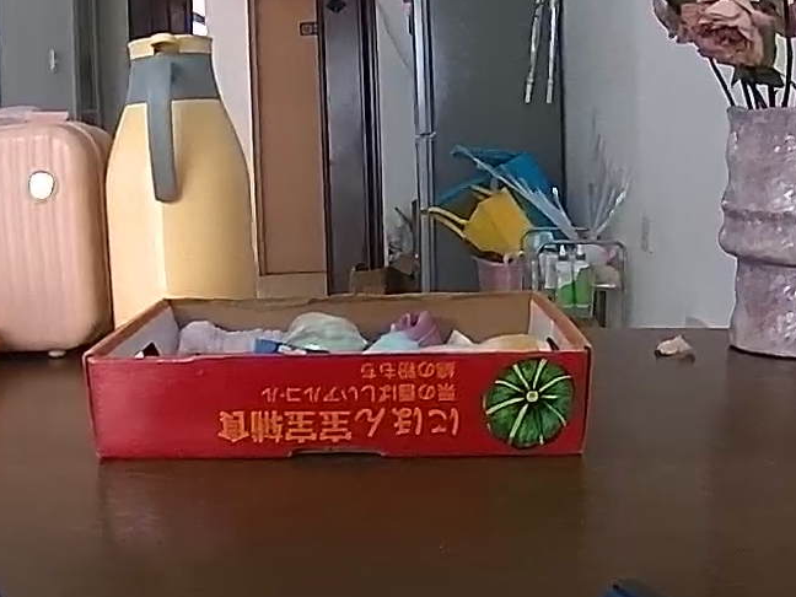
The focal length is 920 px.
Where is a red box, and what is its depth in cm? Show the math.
Location: (155, 403)
Opposite edges: (87, 378), (589, 374)
Size in the image = √((589 - 87)² + (378 - 374)²) = 502 px
True size ≈ 32.3 cm
Distance = focal length · true size / size in the image = 920 · 32.3 / 502 = 59.2 cm
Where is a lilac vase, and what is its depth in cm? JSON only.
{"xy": [783, 231], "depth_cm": 77.3}
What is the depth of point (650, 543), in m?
0.448
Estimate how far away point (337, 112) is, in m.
4.963
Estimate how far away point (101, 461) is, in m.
0.606
